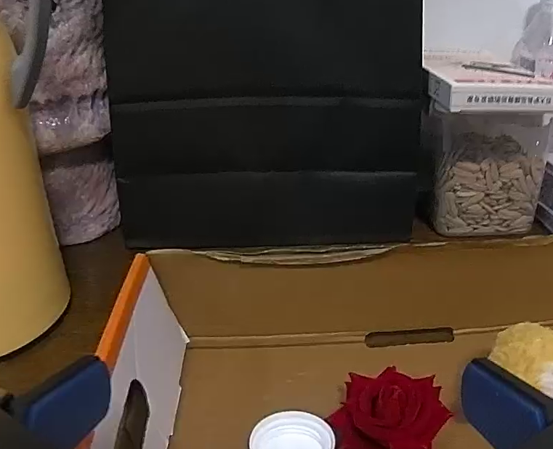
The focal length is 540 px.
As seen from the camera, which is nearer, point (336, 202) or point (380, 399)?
point (380, 399)

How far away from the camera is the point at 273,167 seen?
439 mm

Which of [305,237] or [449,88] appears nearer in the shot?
[449,88]

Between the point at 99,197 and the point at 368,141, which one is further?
the point at 99,197

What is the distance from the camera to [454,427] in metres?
0.27

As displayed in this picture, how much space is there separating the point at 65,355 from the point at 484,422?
0.29 meters

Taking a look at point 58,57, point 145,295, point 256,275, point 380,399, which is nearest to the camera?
point 380,399

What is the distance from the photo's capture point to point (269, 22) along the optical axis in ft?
1.29

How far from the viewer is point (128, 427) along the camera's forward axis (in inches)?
8.79

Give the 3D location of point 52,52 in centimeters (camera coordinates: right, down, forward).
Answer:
(-17.7, -13.6, 38.6)

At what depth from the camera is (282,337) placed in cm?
33.4

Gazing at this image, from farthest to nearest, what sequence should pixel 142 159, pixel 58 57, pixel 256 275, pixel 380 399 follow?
pixel 142 159 > pixel 58 57 > pixel 256 275 > pixel 380 399

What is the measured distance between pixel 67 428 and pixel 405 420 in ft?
0.57

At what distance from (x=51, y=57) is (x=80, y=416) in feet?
1.14

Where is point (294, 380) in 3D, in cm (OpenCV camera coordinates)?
(1.0, 9.1, 30.6)

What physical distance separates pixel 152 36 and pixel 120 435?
303 millimetres

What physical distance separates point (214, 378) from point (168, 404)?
0.132 ft

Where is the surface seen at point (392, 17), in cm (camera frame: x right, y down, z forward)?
(8.7, -15.7, 38.1)

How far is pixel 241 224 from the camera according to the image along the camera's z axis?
45.8 centimetres

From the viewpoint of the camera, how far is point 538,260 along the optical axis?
1.025 feet

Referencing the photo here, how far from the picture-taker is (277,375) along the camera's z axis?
310mm

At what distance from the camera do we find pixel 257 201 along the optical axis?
0.45 meters

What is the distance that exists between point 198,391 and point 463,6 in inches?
16.99
